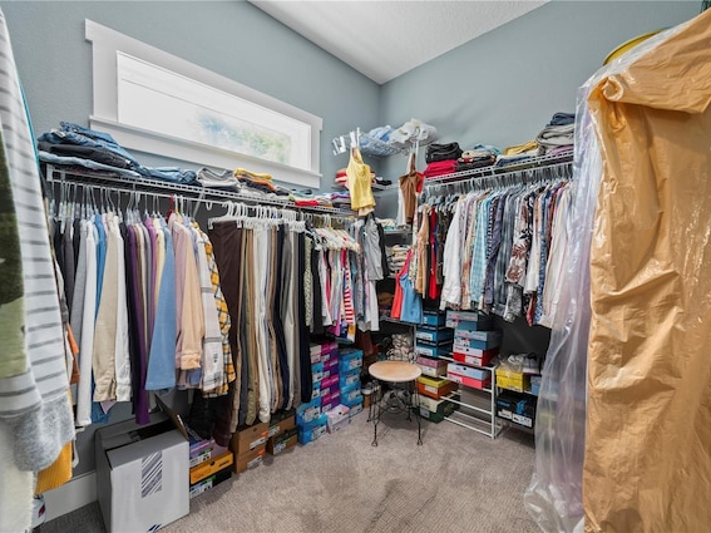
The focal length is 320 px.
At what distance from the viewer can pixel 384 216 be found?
3445mm

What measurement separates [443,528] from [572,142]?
213cm

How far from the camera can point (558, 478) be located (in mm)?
1331

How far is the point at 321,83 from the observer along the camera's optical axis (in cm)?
288

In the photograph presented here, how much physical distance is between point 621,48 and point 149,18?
2.48 m

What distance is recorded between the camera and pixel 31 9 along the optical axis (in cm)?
155

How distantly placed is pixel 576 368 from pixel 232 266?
1.65m

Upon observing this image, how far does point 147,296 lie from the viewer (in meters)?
1.46

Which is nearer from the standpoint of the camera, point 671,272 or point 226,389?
point 671,272

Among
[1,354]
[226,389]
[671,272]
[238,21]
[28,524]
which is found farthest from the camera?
[238,21]

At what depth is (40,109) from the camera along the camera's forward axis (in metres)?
1.59

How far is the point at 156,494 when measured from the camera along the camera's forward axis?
148 cm

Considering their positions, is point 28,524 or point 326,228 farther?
point 326,228

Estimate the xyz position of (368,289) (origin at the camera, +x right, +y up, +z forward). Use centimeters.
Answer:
(10, -18, 262)

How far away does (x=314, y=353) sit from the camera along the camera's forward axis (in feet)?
7.58

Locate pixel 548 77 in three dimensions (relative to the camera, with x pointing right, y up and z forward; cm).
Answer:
(143, 140, 238)

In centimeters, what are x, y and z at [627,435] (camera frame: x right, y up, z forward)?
(89, -55, 105)

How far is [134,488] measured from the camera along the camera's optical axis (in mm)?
1433

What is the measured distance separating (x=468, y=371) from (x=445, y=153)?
1678 millimetres

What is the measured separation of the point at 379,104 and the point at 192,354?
10.2 ft

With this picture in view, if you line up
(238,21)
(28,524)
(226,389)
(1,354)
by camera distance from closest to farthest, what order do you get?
(1,354)
(28,524)
(226,389)
(238,21)

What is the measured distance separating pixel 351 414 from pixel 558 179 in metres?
2.23

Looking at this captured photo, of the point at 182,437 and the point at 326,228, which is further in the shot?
the point at 326,228
